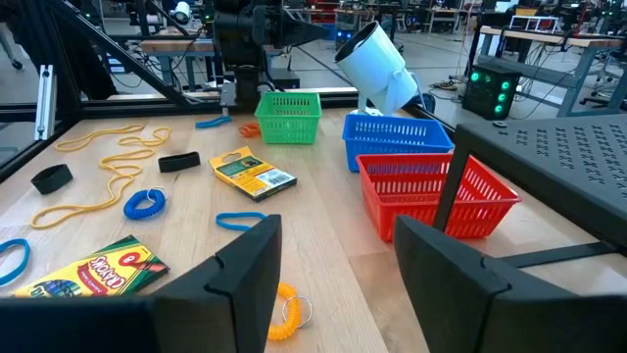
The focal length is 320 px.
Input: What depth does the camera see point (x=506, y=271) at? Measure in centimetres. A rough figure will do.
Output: About 7 centimetres.
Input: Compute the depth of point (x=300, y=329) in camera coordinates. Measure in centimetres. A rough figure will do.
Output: About 25 centimetres.
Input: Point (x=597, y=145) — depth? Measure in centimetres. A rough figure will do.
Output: About 20 centimetres.
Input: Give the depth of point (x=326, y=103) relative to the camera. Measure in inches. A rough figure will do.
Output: About 30 inches.
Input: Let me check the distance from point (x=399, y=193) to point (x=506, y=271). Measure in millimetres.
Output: About 363 millimetres.
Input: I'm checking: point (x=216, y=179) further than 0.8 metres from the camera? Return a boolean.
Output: False
